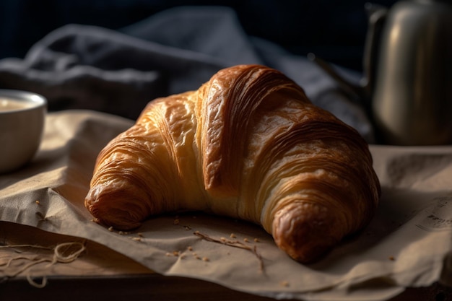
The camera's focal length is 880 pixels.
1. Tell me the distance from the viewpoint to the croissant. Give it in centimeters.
43.6 cm
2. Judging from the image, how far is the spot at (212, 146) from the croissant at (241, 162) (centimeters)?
1.7 cm
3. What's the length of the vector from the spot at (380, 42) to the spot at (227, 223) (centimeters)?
21.6 cm
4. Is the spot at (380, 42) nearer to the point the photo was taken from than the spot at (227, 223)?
no
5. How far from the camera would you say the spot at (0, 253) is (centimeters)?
41.7 cm
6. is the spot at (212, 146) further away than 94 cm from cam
no
